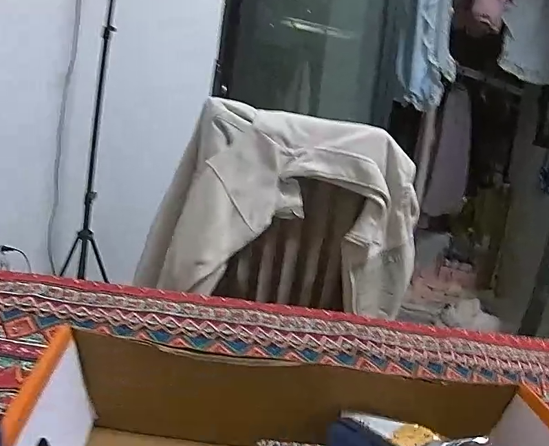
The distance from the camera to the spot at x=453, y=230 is 3.82 meters.
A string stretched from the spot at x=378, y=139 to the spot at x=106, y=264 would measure 1.07 meters.
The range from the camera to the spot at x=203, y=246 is 1.05 meters.
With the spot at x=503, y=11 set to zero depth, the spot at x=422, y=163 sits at 0.53 meters.
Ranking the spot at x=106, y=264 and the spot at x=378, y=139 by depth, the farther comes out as the spot at x=106, y=264.
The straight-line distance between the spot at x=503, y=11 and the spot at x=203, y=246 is 2.52 meters.
